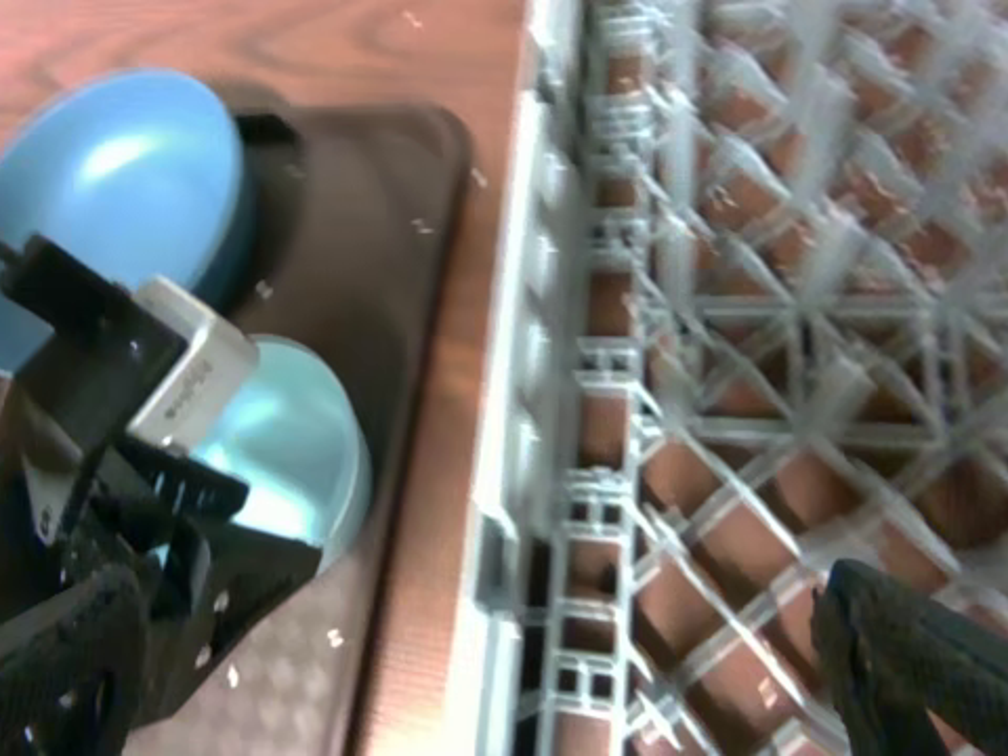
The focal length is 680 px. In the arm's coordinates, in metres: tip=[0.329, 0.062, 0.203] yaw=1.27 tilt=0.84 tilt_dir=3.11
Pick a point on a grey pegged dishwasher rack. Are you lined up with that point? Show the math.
Grey pegged dishwasher rack: at (817, 368)
Spot straight below the gripper: (614, 636)
Offset right in the picture ≈ 0.091 m
Offset up in the picture ≈ 0.105 m
Picture right, in the arm's axes = (cos(yaw), sin(yaw)) = (cos(1.27), sin(1.27)) = (0.296, 0.955)
Picture up, in the arm's axes = (-sin(yaw), cos(yaw)) = (-0.955, 0.296)
Move = offset right × picture right + offset up × picture up = 0.091 × (0.296, 0.955) + 0.105 × (-0.955, 0.296) = (-0.073, 0.118) m
Target = tip + move = (0.329, 0.062) + (-0.073, 0.118) = (0.256, 0.180) m
Distance to move = √((-0.073)² + 0.118²) = 0.139 m
Lined up (within 0.02 m)? 0.139 ≥ 0.02, so no
